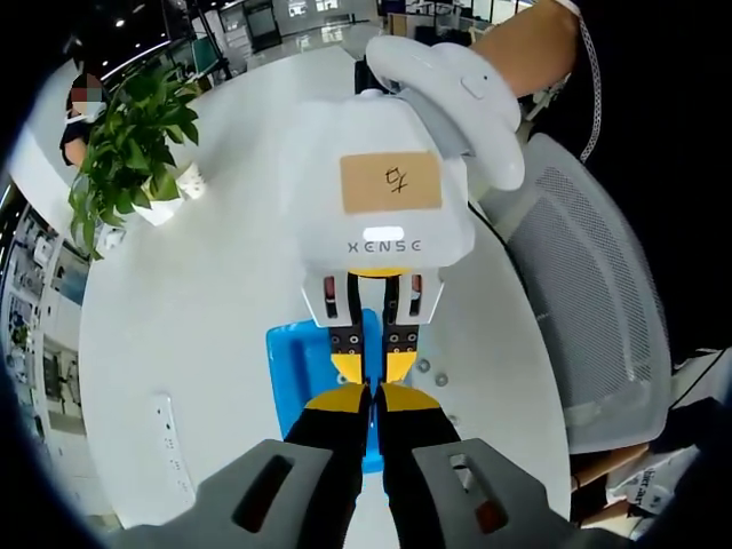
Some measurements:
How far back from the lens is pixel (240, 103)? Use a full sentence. The distance from the camera to pixel (240, 103) comes out to 0.637 metres.
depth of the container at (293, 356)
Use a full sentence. Relative to the camera, the container at (293, 356) sits at a depth of 0.271 metres.
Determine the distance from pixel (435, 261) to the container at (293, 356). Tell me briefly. Straight-line distance, pixel (435, 261) to the container at (293, 356): 0.255 metres.
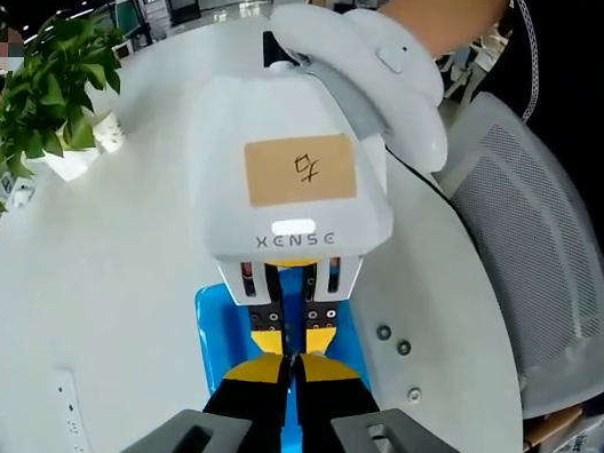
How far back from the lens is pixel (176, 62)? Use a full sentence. The distance from the camera to pixel (176, 62) comes out to 0.612 metres.
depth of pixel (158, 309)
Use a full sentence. Relative to the camera, pixel (158, 309) sits at a depth of 0.221 metres.
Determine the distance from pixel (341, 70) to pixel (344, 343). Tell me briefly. Straight-line distance, pixel (341, 70) to pixel (344, 343): 0.193 metres.
